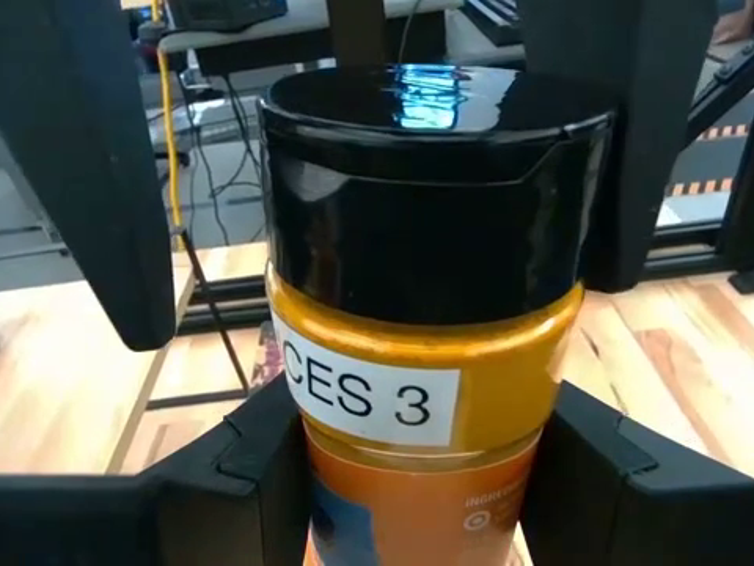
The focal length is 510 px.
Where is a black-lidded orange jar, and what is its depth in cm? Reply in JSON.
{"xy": [432, 162], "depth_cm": 4.8}
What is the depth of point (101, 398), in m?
0.287
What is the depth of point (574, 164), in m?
0.051
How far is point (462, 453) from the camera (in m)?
0.066
